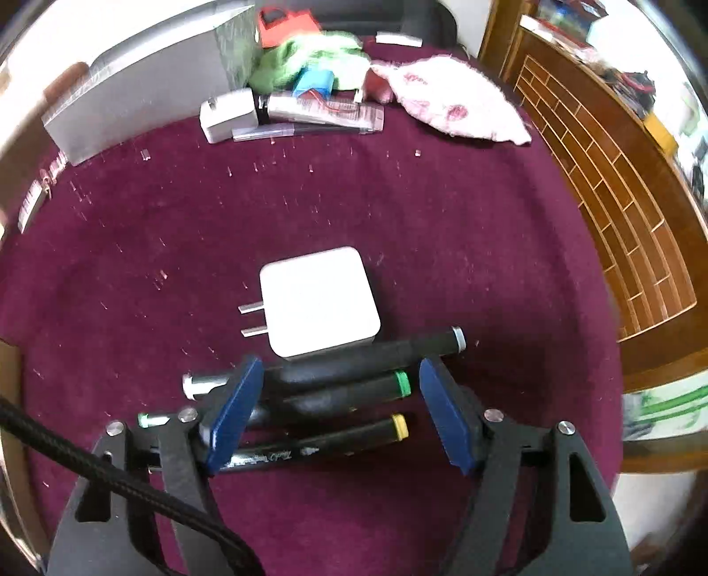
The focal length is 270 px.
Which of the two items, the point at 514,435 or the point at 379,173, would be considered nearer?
the point at 514,435

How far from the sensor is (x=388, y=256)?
0.525 ft

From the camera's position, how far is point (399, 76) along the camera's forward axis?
19.5 centimetres

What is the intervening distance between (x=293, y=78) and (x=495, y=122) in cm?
21.9

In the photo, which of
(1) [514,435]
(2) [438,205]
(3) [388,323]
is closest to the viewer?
(1) [514,435]

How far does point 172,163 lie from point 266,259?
159 mm

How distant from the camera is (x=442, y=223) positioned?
0.17 m

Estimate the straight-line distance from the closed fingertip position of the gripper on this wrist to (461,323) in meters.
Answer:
0.07

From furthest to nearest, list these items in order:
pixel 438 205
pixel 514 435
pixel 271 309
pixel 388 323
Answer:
pixel 438 205 > pixel 388 323 > pixel 271 309 > pixel 514 435

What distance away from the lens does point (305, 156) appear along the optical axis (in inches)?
7.56

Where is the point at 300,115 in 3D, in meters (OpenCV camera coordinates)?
(-0.041, -0.165, 0.208)

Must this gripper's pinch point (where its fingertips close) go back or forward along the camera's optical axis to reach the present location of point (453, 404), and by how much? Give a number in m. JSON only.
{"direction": "back", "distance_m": 0.052}

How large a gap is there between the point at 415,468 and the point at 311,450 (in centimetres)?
5.5

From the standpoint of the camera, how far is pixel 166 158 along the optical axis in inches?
7.85

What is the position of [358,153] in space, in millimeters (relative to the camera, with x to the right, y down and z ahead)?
(10, -112, 194)

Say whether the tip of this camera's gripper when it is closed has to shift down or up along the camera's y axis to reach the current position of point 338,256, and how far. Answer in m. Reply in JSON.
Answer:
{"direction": "up", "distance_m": 0.055}

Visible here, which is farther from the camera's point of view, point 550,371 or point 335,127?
point 335,127

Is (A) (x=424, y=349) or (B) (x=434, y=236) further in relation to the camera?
(B) (x=434, y=236)

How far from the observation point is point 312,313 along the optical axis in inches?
4.77

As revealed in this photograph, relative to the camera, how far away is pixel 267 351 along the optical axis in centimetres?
13.8

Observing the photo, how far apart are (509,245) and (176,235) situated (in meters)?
0.24

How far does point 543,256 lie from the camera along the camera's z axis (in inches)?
6.38

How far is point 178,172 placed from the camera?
19.0 cm

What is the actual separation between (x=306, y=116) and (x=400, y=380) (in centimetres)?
22.9

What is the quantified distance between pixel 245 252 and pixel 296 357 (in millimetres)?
79

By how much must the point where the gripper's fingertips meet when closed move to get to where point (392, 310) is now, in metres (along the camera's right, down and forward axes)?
(0.025, -0.028, 0.018)

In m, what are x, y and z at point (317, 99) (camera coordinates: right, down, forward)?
(-0.026, -0.186, 0.209)
